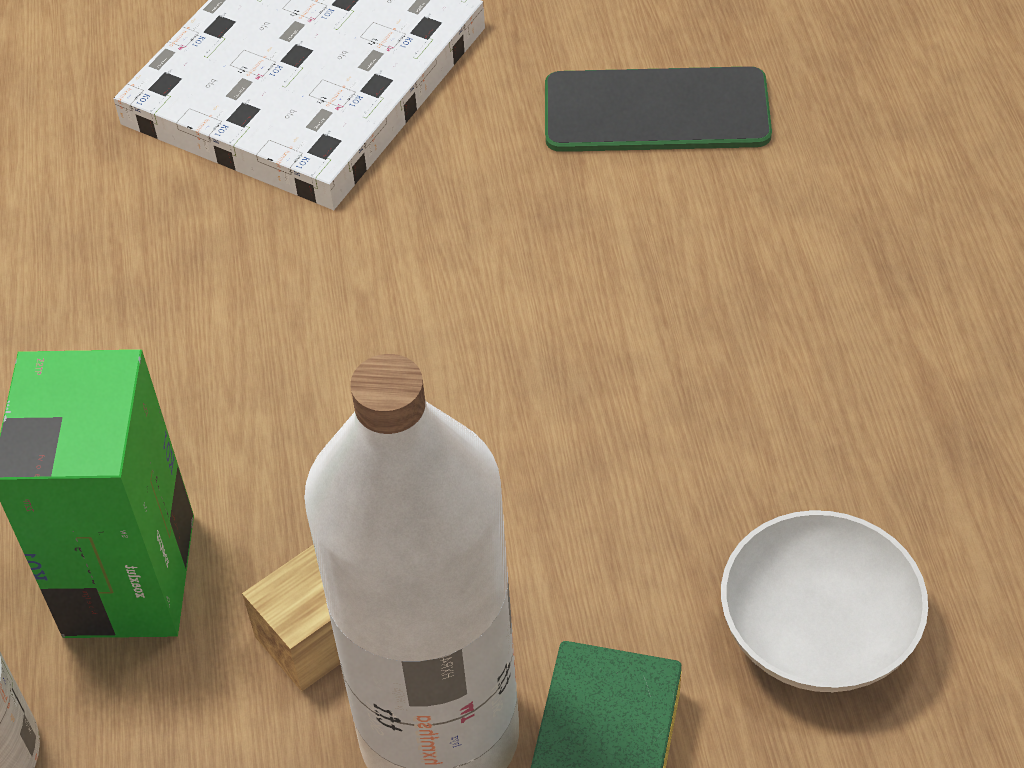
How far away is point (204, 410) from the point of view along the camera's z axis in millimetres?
1156

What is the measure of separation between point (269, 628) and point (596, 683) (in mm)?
180

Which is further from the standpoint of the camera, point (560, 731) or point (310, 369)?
point (310, 369)

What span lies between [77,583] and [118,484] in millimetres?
103

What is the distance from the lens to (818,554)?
1061 mm

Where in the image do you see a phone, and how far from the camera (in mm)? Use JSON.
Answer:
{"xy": [657, 109], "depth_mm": 1291}

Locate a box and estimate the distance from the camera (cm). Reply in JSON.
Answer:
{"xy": [298, 84], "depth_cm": 129.4}

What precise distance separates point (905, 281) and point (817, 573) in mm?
236

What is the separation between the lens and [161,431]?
1.025 metres

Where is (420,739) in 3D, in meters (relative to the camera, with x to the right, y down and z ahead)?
(-0.046, 0.178, 0.929)

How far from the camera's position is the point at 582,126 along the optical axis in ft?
4.213

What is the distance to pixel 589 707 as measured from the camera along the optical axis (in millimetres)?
984

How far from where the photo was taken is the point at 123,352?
0.980 meters

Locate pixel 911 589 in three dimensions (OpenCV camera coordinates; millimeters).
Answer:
(221, 114, 1029)

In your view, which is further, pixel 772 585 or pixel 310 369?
pixel 310 369

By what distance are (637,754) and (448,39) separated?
57.0 centimetres

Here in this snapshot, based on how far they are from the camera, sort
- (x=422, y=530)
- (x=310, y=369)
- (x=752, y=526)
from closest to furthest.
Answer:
1. (x=422, y=530)
2. (x=752, y=526)
3. (x=310, y=369)

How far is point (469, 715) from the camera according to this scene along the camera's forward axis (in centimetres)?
92.2

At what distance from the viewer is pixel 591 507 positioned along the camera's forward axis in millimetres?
1101
